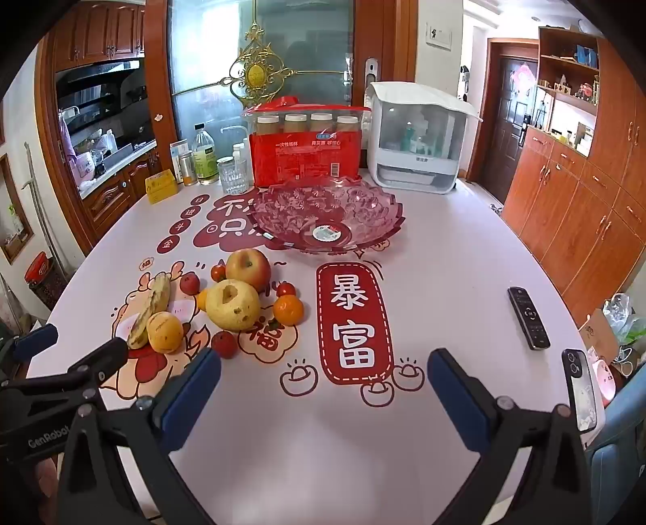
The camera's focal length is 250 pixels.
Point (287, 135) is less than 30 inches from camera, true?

yes

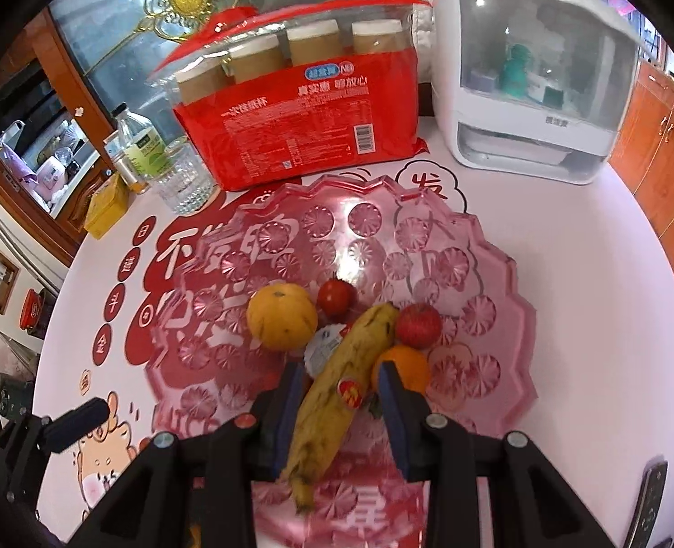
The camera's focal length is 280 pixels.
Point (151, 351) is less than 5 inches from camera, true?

no

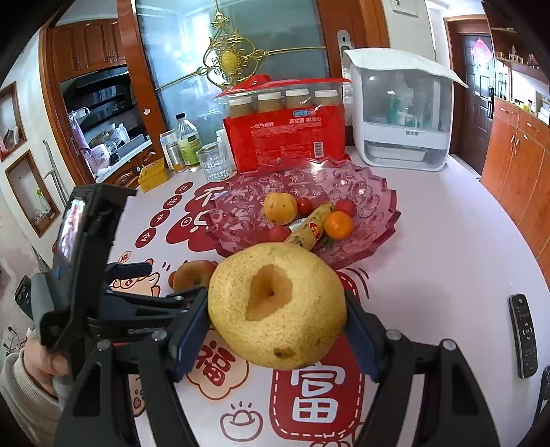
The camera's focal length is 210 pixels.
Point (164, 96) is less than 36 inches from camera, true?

yes

